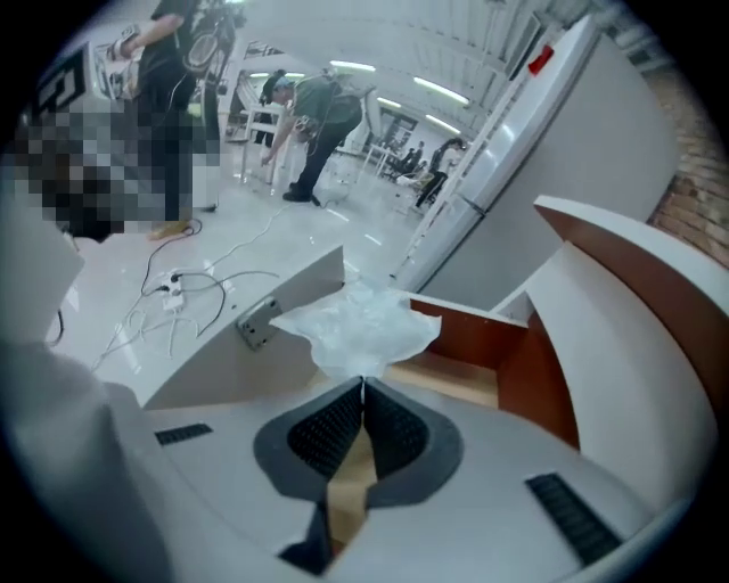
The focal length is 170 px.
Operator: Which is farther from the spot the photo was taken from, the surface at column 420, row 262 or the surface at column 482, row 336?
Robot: the surface at column 420, row 262
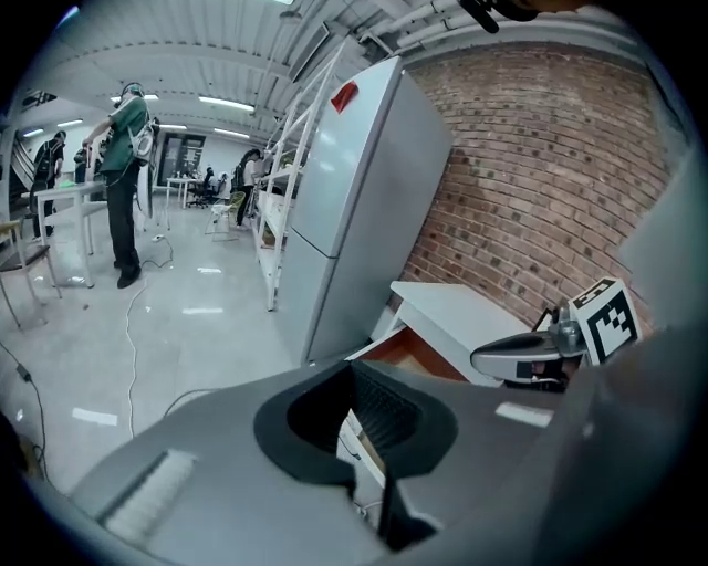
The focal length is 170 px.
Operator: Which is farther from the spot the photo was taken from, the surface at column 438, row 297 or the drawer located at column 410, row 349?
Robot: the drawer located at column 410, row 349
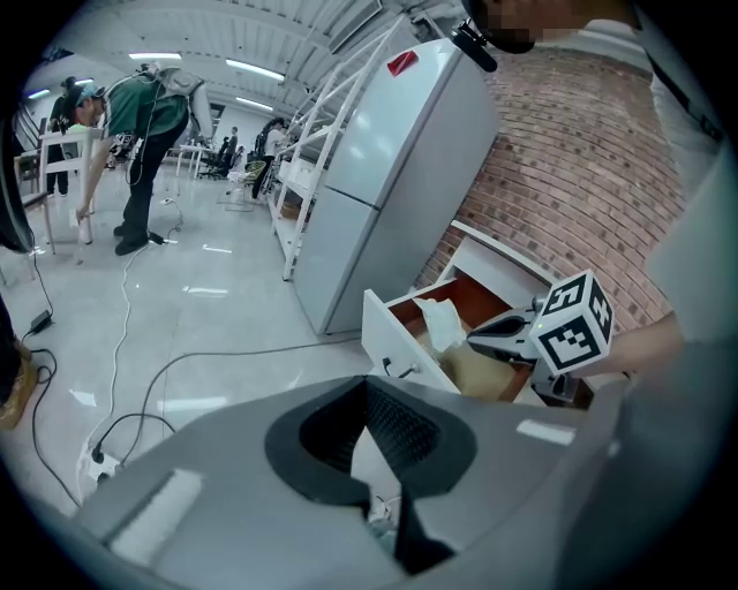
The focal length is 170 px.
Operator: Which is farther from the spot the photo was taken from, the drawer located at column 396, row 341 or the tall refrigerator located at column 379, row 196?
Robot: the tall refrigerator
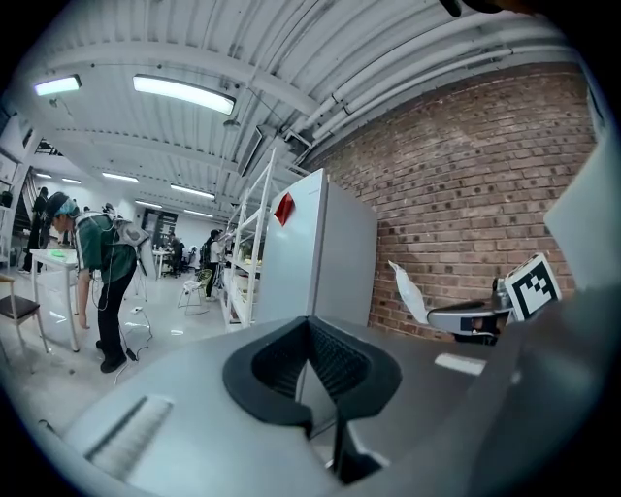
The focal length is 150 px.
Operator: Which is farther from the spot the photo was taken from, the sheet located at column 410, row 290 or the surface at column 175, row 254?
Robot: the surface at column 175, row 254
